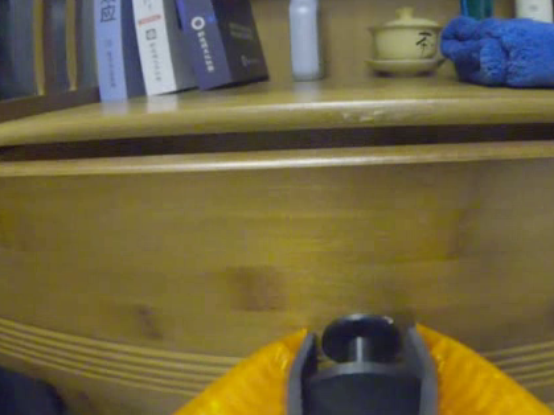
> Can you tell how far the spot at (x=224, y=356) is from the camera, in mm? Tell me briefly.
Maybe 164 mm.
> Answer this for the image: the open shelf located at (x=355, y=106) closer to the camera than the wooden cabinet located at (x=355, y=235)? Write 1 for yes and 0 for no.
0
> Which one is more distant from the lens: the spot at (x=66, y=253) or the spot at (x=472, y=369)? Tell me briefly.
The spot at (x=66, y=253) is more distant.
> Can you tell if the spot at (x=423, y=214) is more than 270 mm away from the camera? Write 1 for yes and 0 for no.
0
